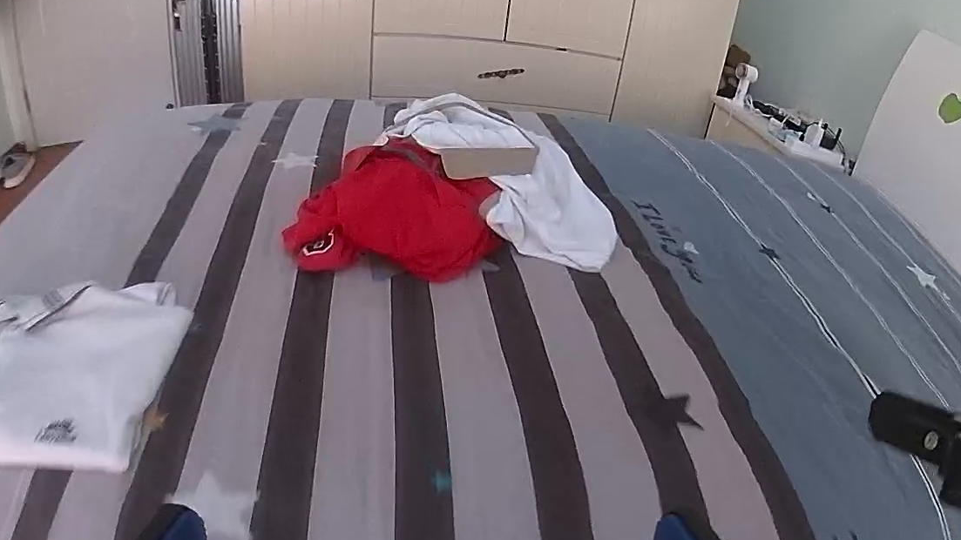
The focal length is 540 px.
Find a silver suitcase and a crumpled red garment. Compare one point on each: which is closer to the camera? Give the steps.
Silver suitcase: at (206, 43), depth ≈ 140.7 cm
Crumpled red garment: at (409, 223), depth ≈ 56.9 cm
Depths: 56.9 < 140.7
Answer: crumpled red garment
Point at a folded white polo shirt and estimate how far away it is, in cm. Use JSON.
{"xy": [27, 379], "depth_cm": 39.3}
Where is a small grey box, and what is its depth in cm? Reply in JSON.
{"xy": [490, 159], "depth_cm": 61.0}
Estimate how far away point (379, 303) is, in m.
0.539
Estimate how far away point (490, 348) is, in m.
0.504
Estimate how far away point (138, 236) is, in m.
0.599
